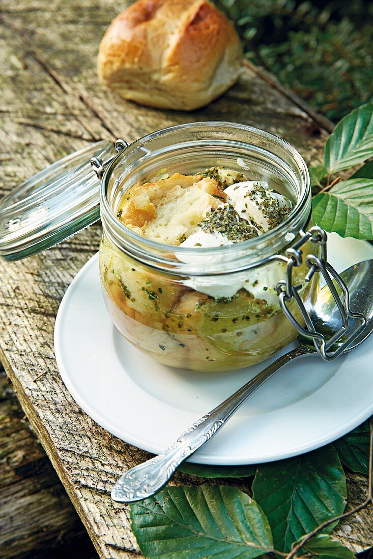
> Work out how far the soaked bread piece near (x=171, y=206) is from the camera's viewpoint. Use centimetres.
Approx. 46.5 cm
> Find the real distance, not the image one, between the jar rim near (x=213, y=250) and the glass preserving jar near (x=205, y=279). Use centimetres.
Approx. 1.9 cm
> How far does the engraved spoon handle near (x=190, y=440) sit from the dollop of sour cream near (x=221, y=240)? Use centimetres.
Approx. 10.0 cm
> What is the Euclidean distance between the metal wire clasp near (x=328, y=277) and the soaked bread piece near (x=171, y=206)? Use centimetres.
Approx. 10.0 cm
